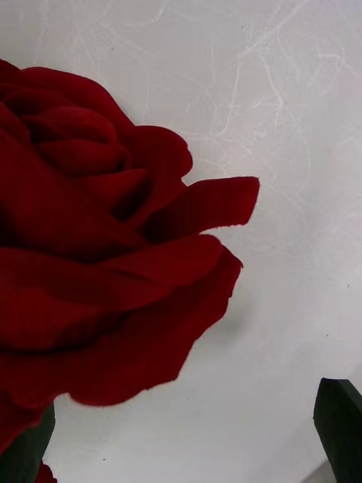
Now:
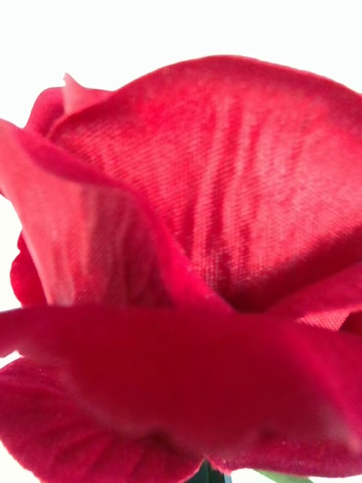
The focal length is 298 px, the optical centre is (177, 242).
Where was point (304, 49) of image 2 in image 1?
out of view
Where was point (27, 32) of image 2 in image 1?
out of view
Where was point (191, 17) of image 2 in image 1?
out of view
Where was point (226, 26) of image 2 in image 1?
out of view
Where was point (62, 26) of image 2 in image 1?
out of view
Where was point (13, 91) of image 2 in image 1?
out of view
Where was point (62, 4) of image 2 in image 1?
out of view
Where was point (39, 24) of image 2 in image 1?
out of view
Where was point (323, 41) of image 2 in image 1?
out of view
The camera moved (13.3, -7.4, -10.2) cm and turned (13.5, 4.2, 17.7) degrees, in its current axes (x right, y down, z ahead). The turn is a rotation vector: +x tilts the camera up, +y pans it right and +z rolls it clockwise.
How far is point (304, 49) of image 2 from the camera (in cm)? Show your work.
Same point in image 1: out of view, so can't triangulate
Depth ≈ 24.9 cm
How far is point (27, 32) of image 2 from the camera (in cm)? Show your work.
Same point in image 1: out of view, so can't triangulate
Depth ≈ 18.9 cm
